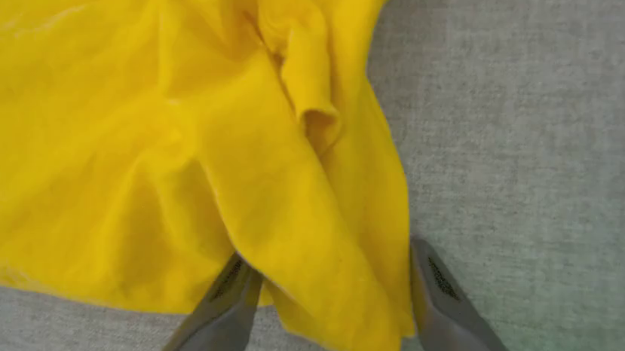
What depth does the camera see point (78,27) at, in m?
roughly 0.121 meters

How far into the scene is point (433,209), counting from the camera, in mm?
roughly 94 millimeters

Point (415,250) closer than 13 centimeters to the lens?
yes

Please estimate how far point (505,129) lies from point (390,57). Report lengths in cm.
roughly 3.6 centimeters

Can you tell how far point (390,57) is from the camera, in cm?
roughly 10.5 centimeters

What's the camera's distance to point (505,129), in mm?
roughly 93 millimeters

